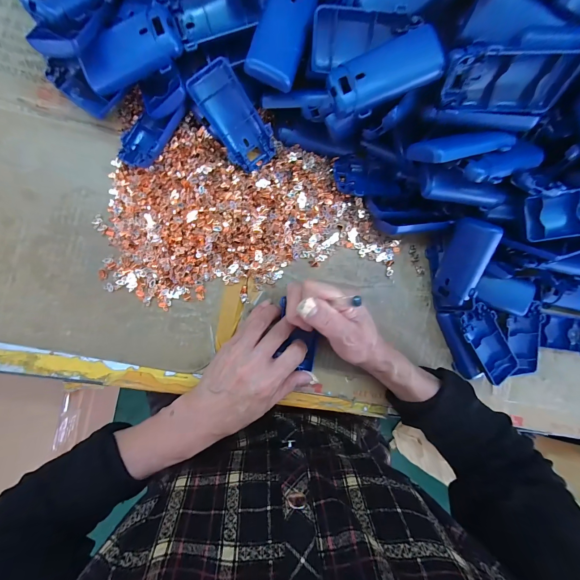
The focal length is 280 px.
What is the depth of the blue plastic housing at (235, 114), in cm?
28.2
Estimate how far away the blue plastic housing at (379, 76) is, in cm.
23.5
